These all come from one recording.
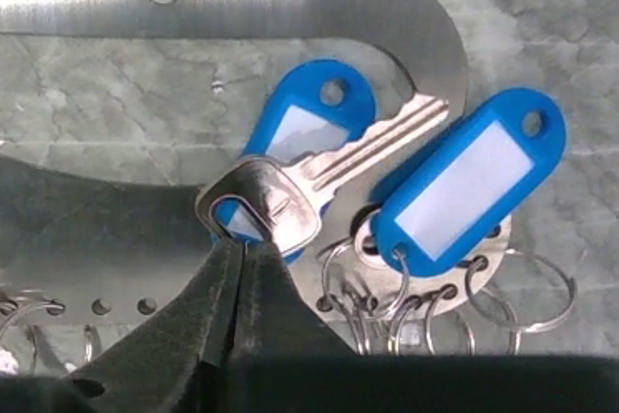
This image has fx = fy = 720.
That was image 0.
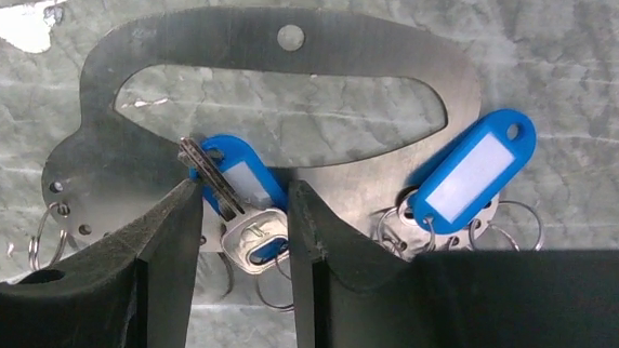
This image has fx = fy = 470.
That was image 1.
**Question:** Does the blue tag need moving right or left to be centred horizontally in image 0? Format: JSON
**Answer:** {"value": "left"}

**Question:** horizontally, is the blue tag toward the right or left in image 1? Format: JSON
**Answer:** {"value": "right"}

